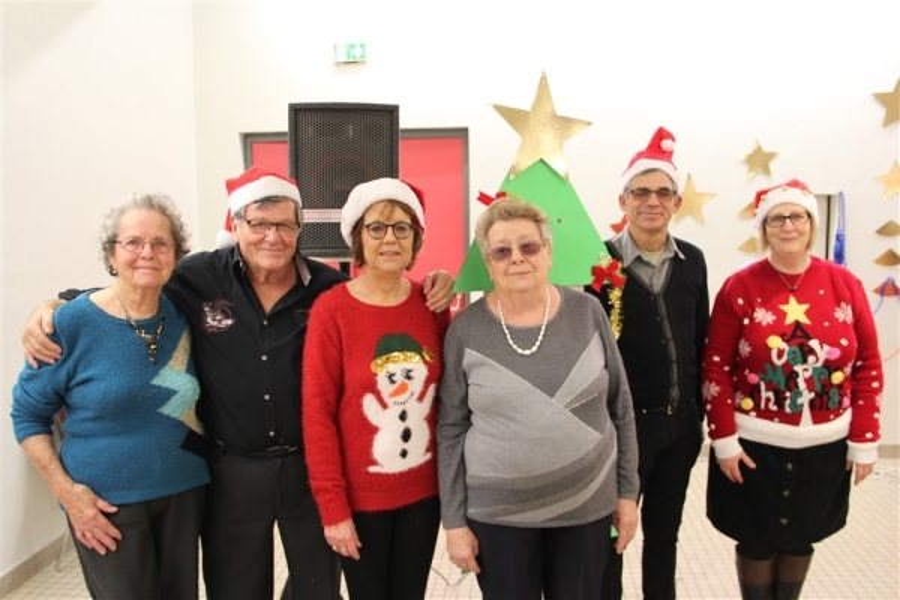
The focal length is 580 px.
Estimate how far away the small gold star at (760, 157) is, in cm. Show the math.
Opposite edges: (766, 151), (749, 178)
True size ≈ 19.6 cm
Apparent size = √((766 - 749)² + (178 - 151)²) = 32 px
Distance = focal length × true size / apparent size = 580 × 19.6 / 32 = 355.2 cm
